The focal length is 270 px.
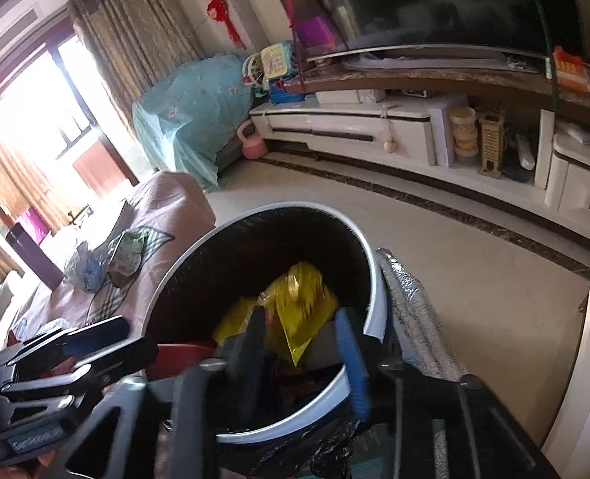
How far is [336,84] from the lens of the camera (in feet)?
3.007

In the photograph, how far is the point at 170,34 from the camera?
1746mm

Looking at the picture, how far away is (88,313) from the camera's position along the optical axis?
0.313 metres

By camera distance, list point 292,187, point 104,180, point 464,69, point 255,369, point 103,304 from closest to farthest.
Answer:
point 255,369
point 103,304
point 464,69
point 292,187
point 104,180

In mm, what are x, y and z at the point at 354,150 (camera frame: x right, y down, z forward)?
(250, -379, 1081)

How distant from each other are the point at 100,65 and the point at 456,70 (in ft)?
8.318

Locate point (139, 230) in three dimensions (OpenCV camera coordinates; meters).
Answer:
(-0.268, -0.017, 0.409)

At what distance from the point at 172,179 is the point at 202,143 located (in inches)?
39.86

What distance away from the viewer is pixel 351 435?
0.114 m

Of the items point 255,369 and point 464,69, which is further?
point 464,69

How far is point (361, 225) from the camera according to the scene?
0.935 meters

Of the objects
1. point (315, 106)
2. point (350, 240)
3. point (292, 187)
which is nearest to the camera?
point (350, 240)

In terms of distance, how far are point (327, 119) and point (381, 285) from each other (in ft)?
3.555

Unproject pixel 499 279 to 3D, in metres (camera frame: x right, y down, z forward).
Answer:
(0.556, 0.105, 0.570)

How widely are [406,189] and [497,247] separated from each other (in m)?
0.426

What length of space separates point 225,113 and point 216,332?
61.45 inches

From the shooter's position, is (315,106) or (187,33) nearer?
(315,106)

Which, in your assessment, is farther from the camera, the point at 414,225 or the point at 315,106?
the point at 315,106

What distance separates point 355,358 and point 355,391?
0.012 m

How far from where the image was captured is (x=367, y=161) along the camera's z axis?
1.067m

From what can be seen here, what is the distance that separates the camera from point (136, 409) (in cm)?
5.5

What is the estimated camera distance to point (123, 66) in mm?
1635

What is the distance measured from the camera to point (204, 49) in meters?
1.976
